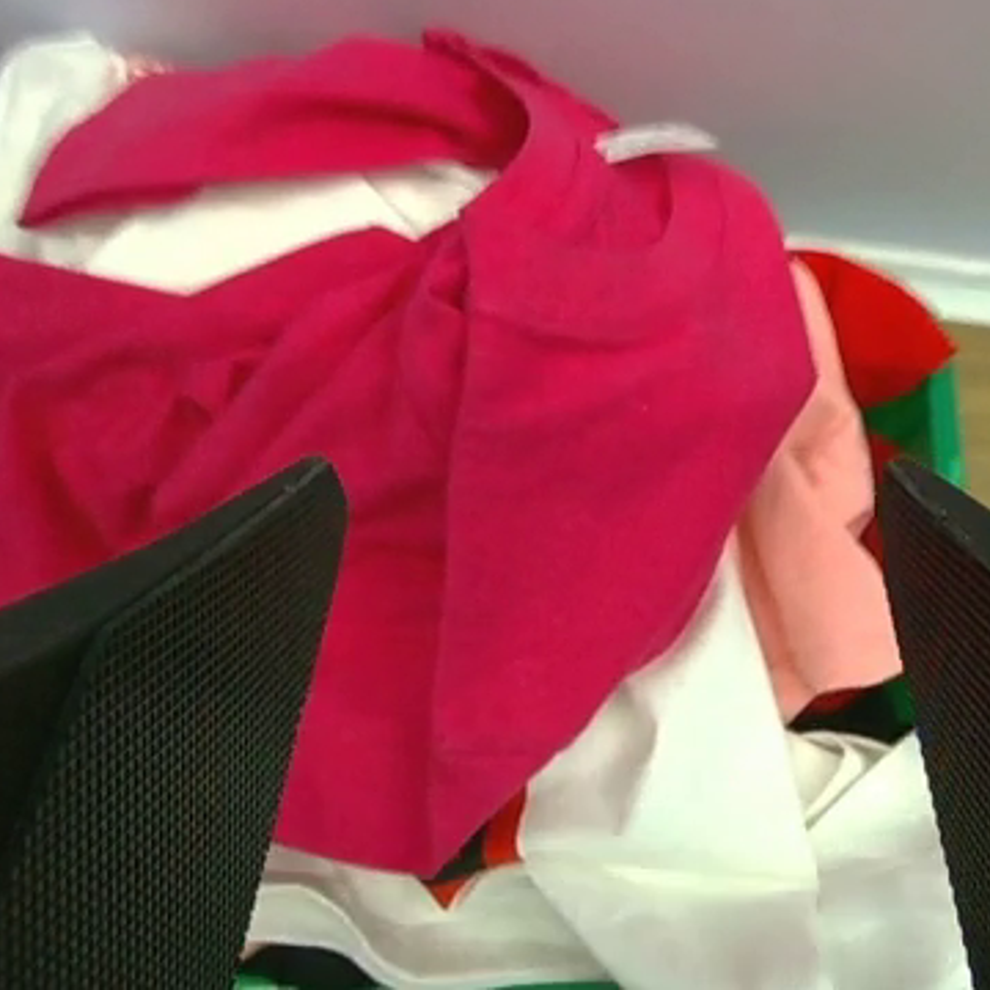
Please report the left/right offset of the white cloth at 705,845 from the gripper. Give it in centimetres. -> right by 2.3
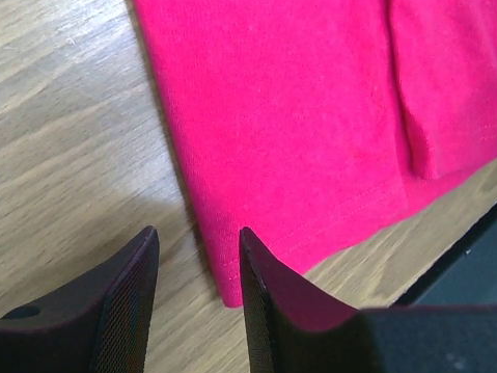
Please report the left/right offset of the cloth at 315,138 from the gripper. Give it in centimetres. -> right by 5.4
